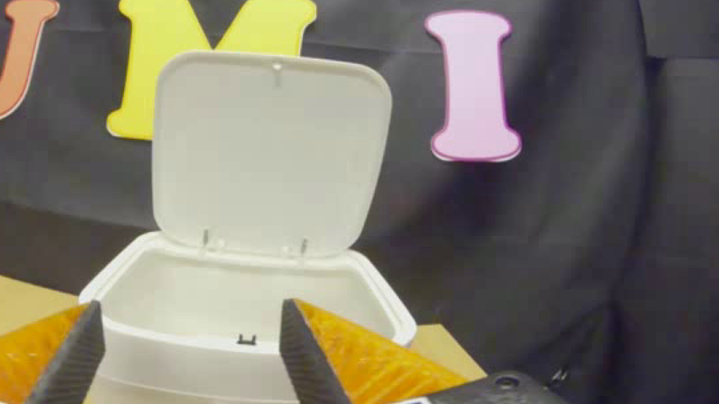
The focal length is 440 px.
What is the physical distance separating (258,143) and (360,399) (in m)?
0.290

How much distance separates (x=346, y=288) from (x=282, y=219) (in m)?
0.094

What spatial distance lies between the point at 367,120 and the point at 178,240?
20.5cm

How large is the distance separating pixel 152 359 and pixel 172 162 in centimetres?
20.2

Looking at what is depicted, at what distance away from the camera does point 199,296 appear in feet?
1.197

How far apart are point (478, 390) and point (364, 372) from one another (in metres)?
0.033

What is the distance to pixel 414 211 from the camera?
2.380ft

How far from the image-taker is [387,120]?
36.0 cm

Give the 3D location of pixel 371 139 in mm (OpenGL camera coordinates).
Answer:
(11, 59, -361)

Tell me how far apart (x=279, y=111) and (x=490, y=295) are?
64.5 cm

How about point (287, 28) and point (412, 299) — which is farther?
point (412, 299)

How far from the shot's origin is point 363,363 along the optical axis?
0.111 metres

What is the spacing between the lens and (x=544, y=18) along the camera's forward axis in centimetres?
69.5

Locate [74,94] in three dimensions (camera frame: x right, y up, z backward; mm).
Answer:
(-480, 201, -580)

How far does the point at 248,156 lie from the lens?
346mm

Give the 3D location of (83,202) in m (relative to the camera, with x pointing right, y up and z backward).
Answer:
(-0.458, -0.016, -0.609)

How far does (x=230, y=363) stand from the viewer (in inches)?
8.02

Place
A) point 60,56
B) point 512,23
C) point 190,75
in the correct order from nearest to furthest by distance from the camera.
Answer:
point 190,75
point 60,56
point 512,23

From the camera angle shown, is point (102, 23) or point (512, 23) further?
point (512, 23)

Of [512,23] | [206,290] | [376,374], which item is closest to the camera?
[376,374]

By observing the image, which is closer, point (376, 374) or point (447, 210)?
point (376, 374)

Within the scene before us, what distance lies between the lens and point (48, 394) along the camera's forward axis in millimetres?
72

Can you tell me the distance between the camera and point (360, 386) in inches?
3.87
